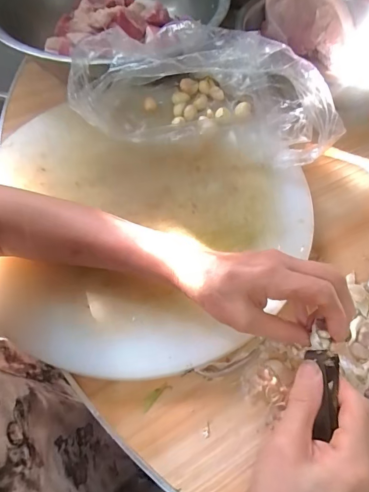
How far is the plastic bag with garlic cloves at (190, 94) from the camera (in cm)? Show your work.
Opposite edges: (68, 80), (343, 123)
Actual size ≈ 35.9 cm
Apparent size = √((343 − 68)² + (123 − 80)²) = 278 px
Focal length ≈ 350 px
Depth = focal length × actual size ÷ apparent size = 350 × 35.9 ÷ 278 = 45.2 cm
